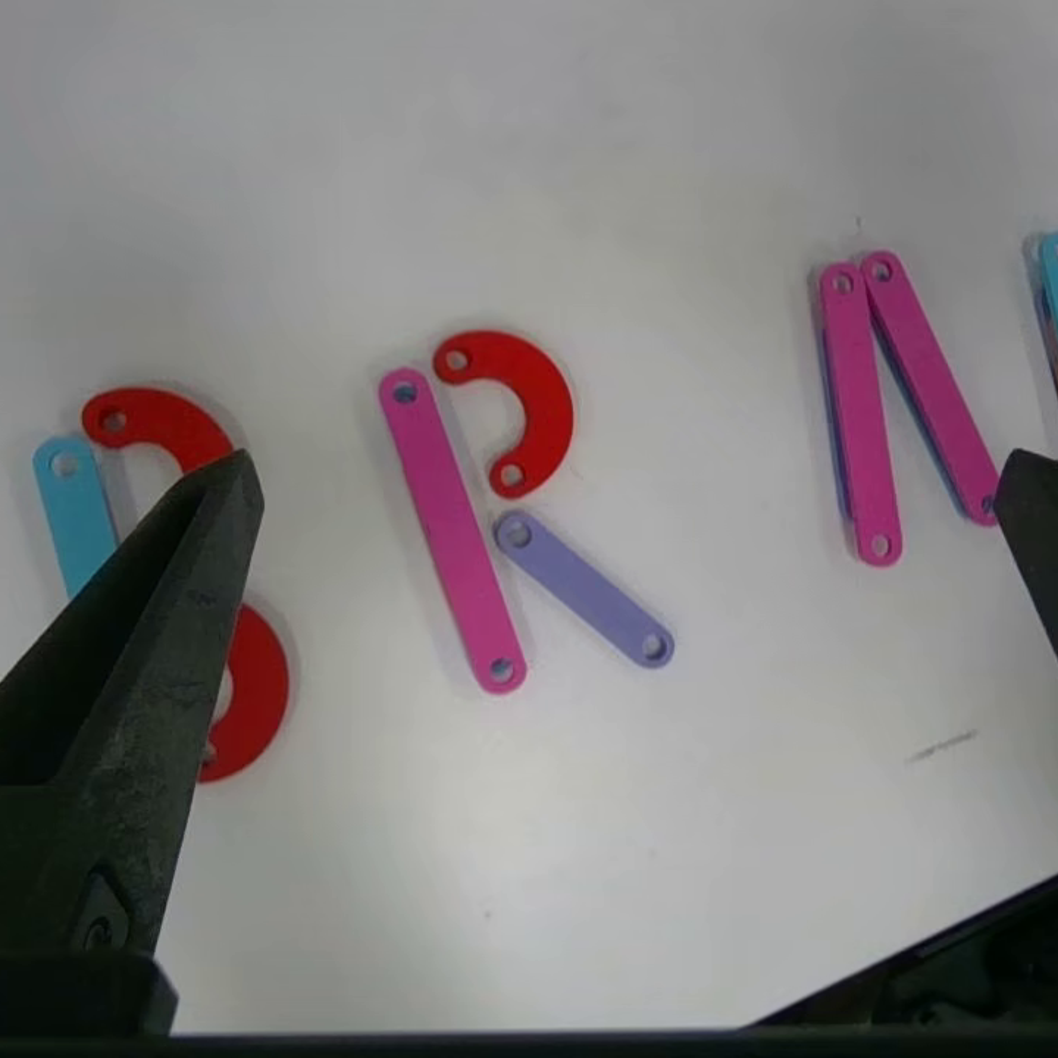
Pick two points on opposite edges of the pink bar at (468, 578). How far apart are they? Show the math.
True size ≈ 13.3 cm
Endpoints: (397, 370), (507, 691)
Size in the image = √((507 - 397)² + (691 - 370)²) = 339 px
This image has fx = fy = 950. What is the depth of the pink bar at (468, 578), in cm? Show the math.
Distance from the camera = focal length × true size / size in the image = 950 × 13.3 / 339 = 37.3 cm
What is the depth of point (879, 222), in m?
0.423
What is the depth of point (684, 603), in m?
0.394
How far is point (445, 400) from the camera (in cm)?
38.0
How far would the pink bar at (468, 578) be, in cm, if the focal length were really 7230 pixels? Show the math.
Distance from the camera = focal length × true size / size in the image = 7230 × 13.3 / 339 = 283.7 cm
